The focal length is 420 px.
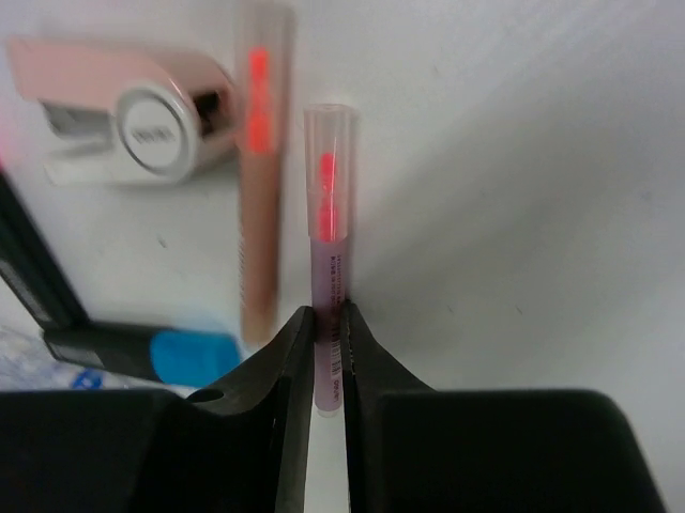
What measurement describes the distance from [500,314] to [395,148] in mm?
62

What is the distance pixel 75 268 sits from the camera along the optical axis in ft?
0.61

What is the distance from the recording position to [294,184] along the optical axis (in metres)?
0.13

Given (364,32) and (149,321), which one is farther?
(149,321)

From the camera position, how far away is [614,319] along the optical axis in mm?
123

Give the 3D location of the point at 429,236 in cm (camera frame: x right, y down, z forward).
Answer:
(2.6, -0.7, 12.8)

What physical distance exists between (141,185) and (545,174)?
0.437 ft

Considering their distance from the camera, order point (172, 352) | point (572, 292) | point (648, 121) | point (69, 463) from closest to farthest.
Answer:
point (69, 463) → point (648, 121) → point (572, 292) → point (172, 352)

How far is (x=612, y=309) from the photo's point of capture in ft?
0.40

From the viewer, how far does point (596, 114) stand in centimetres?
10.0

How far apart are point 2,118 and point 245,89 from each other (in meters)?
0.11

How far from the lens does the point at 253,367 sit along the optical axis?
0.294ft

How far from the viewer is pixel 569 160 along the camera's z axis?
0.349 ft

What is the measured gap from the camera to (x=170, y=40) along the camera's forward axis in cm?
12.3

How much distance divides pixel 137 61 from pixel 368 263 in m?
0.09

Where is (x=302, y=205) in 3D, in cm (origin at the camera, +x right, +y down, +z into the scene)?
(-1.4, -1.7, 13.6)

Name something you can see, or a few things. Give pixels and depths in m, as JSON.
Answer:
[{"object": "thin pink pen", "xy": [330, 214], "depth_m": 0.130}, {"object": "table", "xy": [514, 160], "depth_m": 0.111}]

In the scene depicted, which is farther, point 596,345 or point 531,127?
point 596,345
